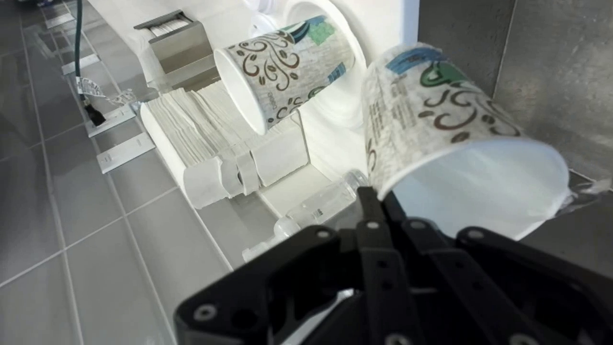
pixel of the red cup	not found
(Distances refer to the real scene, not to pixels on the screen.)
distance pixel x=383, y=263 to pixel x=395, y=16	23.6 cm
